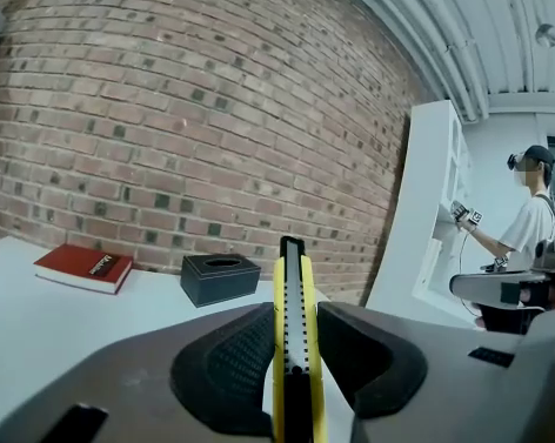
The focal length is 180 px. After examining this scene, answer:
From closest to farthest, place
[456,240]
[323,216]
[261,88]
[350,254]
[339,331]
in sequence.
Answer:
[339,331] < [261,88] < [323,216] < [350,254] < [456,240]

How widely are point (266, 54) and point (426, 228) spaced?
41.80 inches

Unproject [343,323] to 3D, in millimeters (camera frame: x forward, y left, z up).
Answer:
(74, -30, -49)

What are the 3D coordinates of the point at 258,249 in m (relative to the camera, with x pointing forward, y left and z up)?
(0.653, 0.072, -0.105)

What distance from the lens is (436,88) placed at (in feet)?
3.532

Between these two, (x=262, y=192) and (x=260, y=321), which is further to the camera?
(x=262, y=192)

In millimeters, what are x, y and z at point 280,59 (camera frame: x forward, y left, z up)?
(525, 0, 610)

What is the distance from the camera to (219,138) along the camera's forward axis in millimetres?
516

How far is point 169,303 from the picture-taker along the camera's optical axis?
0.385m

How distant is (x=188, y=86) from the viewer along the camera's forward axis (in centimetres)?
43.6

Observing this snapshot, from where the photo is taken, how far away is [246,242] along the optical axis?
24.67 inches

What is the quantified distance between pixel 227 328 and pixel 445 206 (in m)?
1.110

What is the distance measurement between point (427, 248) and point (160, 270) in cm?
114.1

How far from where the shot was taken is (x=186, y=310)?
381 millimetres

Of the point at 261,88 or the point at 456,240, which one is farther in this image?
the point at 456,240

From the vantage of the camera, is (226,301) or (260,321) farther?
(226,301)

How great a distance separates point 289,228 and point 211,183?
0.334 m

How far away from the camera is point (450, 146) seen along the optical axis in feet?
2.185

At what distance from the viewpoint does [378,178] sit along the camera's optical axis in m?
0.877

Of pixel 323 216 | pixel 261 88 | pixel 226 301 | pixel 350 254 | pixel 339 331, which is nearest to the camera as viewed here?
pixel 339 331

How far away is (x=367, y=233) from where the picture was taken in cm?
91.9

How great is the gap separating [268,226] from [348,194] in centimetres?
42.6

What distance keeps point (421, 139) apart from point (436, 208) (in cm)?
43.7
